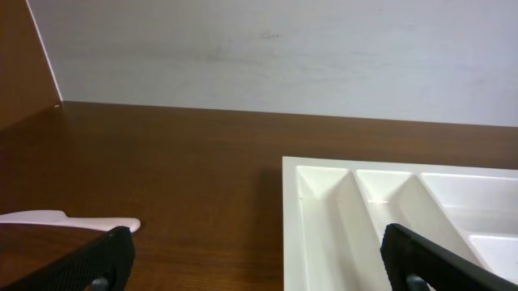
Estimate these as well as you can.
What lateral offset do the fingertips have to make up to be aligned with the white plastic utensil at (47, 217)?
0.262 m left
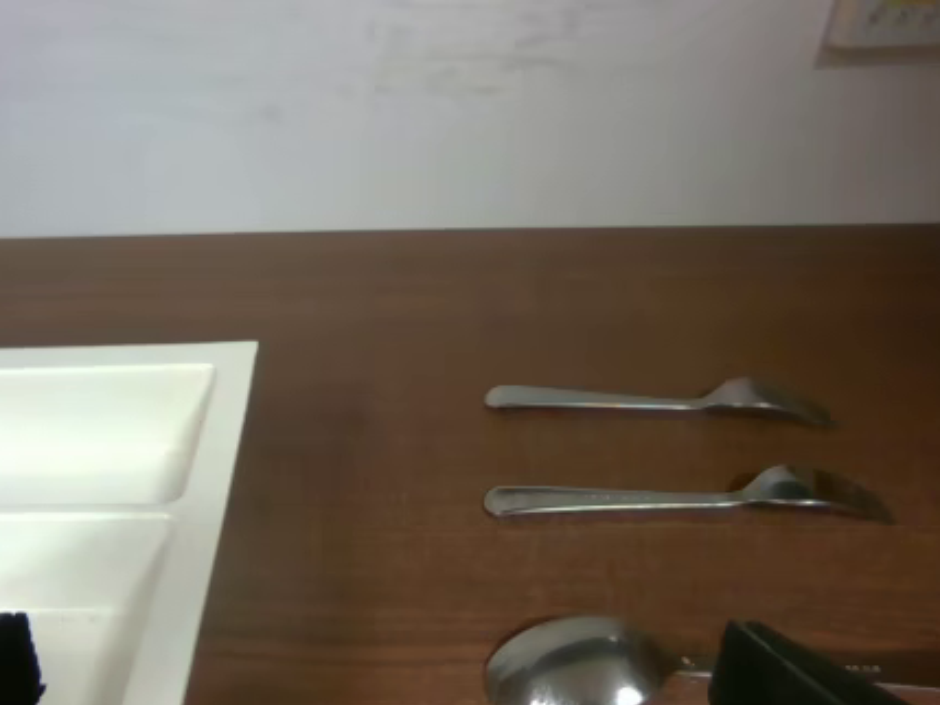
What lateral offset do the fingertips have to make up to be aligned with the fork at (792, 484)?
0.201 m right
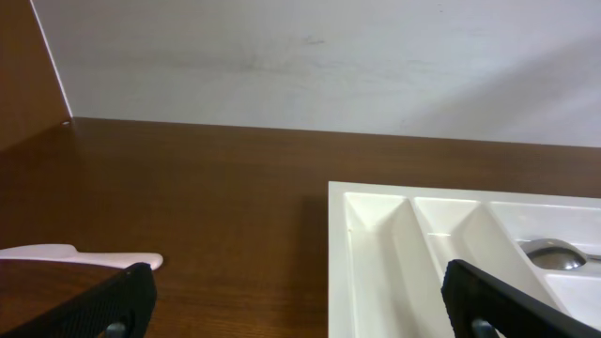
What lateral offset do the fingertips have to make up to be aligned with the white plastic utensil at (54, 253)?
0.262 m left
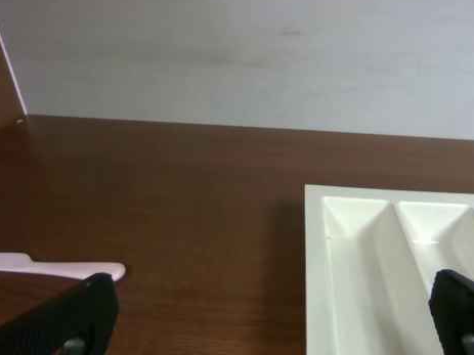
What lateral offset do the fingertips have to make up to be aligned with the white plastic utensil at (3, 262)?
0.266 m left
